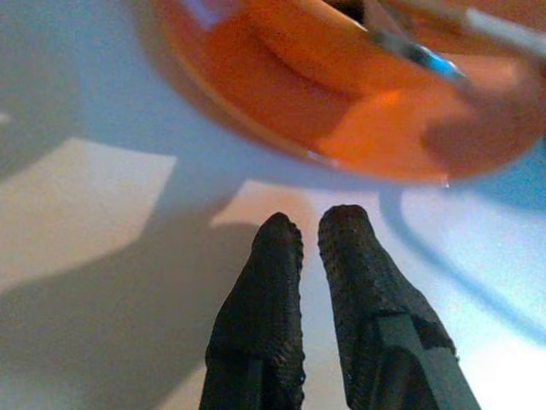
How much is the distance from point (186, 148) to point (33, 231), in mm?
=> The estimated distance from point (33, 231) to point (186, 148) is 55 mm.
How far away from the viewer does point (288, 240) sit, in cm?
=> The depth of point (288, 240) is 8.9 cm.
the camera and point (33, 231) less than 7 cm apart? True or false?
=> false
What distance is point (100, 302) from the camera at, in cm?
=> Measured from the camera, point (100, 302) is 9.8 cm away.
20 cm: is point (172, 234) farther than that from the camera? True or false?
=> false
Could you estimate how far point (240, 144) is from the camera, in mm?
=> The range from the camera to point (240, 144) is 134 mm.
